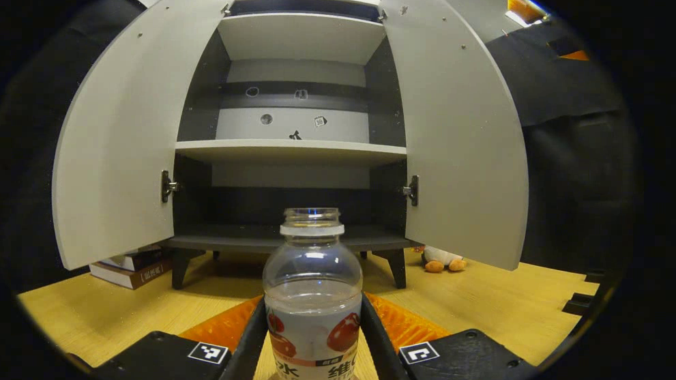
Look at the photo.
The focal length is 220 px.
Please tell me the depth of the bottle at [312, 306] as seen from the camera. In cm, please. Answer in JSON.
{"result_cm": 9.7}
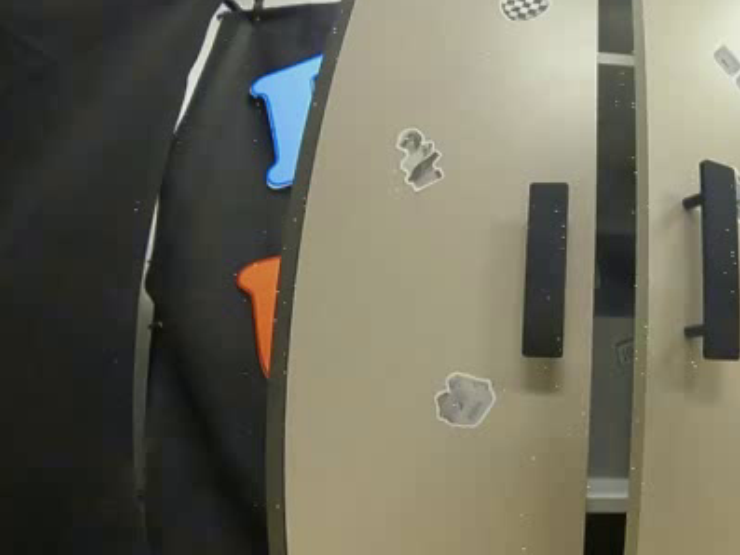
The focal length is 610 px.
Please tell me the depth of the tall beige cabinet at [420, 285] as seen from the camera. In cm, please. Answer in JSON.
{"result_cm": 48.1}
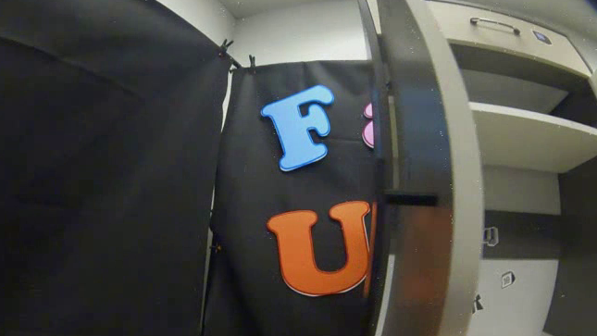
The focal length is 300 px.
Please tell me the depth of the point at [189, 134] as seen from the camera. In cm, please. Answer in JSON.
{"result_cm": 92.5}
